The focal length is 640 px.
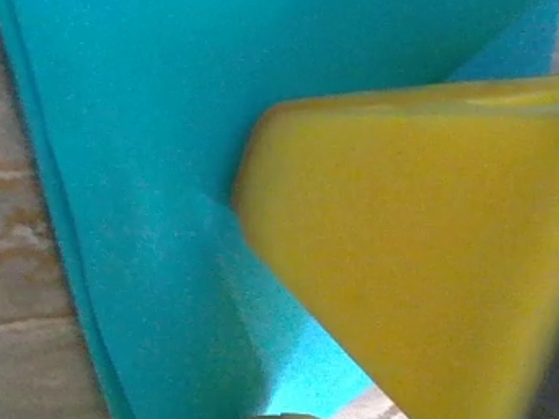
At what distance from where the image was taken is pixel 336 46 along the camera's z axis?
0.080m

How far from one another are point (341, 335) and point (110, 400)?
31mm

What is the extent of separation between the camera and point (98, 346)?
0.073 metres

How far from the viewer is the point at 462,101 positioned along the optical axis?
62 millimetres

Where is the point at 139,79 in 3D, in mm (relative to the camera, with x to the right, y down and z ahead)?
(-14, -13, 63)

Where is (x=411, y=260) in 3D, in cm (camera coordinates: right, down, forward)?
(1.2, 0.5, 6.1)

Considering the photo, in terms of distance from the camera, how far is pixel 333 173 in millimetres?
67

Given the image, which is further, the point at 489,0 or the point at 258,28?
the point at 489,0

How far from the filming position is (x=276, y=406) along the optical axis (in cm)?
10.2

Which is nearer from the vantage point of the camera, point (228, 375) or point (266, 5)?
point (266, 5)

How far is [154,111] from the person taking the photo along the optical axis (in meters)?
0.066

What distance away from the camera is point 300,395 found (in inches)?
4.19

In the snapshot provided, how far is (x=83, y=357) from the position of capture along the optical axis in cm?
7.4

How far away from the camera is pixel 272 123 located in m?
0.072

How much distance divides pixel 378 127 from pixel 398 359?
23 millimetres

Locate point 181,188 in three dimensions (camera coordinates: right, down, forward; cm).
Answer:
(-1.1, -0.2, 7.2)

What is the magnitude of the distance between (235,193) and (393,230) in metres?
0.022

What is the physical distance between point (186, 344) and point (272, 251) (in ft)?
0.063
